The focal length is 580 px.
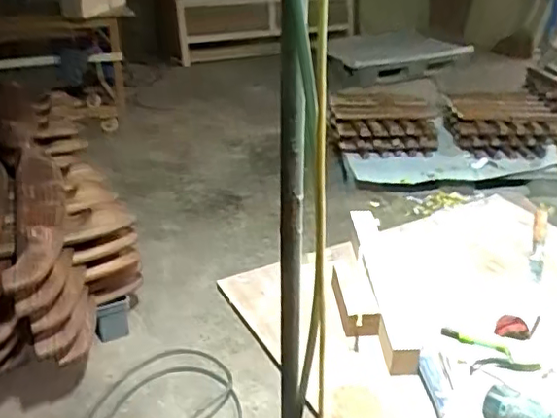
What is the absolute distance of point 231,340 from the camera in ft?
7.326

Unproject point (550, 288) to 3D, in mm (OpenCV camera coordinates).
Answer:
(502, 146, 1055)

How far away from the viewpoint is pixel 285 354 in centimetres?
76.7

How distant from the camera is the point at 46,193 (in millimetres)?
2051

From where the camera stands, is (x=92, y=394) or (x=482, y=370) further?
(x=92, y=394)

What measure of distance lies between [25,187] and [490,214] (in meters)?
1.516

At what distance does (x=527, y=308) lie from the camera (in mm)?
1029

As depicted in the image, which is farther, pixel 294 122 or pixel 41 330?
pixel 41 330

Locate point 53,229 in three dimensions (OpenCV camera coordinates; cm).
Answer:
(-71.4, 6.7, 190.3)

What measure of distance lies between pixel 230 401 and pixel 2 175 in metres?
1.318

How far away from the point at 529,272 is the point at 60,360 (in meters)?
1.368

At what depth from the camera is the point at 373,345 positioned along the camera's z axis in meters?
0.899

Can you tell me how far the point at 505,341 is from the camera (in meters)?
0.908

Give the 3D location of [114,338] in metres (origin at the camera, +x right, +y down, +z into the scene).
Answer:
(-0.630, 0.499, 2.286)

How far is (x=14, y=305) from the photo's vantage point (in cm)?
166.2

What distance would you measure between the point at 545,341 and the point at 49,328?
4.580 ft

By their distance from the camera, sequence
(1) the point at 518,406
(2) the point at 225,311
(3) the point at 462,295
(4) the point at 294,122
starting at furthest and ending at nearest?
(2) the point at 225,311 → (3) the point at 462,295 → (1) the point at 518,406 → (4) the point at 294,122

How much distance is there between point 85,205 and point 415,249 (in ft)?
4.103

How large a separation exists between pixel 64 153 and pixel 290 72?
2.474 metres

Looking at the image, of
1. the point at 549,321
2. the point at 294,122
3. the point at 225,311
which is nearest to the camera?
the point at 294,122

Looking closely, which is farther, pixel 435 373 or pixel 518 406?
pixel 435 373

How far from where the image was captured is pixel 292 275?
27.64 inches

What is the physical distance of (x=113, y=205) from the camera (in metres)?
2.053
